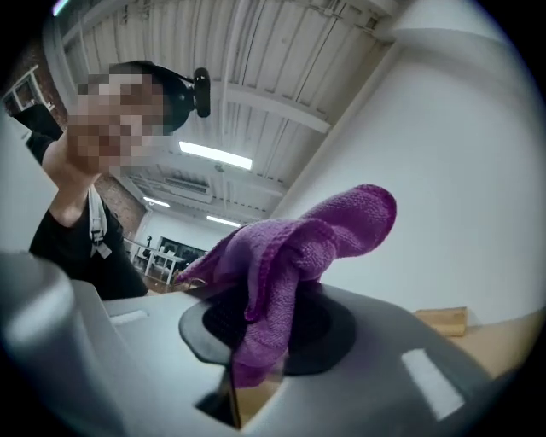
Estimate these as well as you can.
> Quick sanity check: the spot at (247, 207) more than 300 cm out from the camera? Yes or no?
yes
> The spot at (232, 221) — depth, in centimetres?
I'd estimate 414.7 cm.
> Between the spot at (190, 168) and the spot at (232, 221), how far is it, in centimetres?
My estimate is 217.0 cm.
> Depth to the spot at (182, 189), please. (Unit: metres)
I'd say 3.297 m.
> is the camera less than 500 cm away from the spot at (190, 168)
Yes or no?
yes
